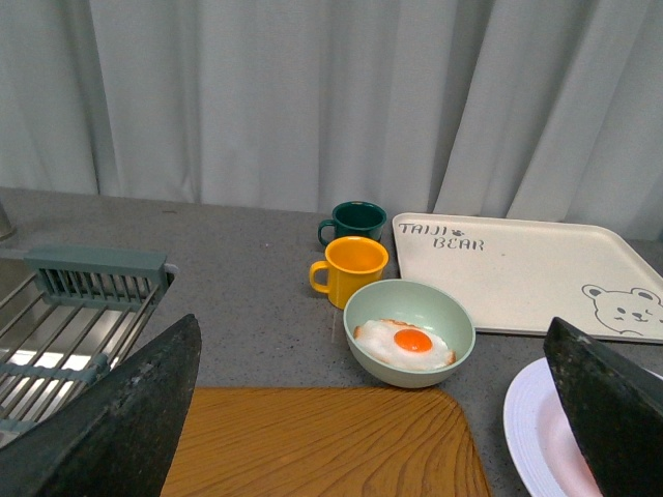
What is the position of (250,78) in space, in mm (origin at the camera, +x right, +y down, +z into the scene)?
(-118, -259, 605)

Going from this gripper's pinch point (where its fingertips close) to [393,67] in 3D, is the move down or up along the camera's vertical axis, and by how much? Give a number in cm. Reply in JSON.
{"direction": "up", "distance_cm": 28.1}

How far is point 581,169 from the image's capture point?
64.2 cm

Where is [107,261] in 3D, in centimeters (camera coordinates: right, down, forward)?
(-31.4, 1.0, 57.7)

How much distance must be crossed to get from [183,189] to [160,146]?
0.08 m

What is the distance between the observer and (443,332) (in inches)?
18.09

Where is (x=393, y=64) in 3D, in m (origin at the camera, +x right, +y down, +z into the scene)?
(0.088, -0.267, 0.578)

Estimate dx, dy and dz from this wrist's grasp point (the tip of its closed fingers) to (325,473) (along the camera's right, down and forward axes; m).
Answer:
(-0.014, 0.159, 0.230)

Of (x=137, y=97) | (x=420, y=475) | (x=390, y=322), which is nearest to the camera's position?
(x=420, y=475)

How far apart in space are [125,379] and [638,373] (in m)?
0.09

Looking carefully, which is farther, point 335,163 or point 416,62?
point 335,163

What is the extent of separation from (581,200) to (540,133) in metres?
0.15

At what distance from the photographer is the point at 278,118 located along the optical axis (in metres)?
0.63

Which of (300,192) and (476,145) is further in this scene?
(300,192)

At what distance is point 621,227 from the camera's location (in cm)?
70.4

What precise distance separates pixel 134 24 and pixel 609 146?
724mm

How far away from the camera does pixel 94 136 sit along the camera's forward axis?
0.70 m

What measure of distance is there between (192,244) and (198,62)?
0.883 feet

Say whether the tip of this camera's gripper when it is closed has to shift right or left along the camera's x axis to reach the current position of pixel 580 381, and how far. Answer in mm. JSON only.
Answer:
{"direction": "right", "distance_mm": 41}

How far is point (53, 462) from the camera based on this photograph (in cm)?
5.7

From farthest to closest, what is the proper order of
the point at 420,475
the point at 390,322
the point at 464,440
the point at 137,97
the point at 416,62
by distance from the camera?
the point at 137,97 > the point at 416,62 > the point at 390,322 > the point at 464,440 > the point at 420,475

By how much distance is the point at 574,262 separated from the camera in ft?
2.10

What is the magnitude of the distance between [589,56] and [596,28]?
0.03 metres

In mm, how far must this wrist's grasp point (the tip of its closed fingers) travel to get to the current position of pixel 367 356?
299

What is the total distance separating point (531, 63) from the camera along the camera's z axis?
575 mm

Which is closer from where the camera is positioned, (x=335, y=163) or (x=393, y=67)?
(x=393, y=67)

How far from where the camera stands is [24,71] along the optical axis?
2.031 feet
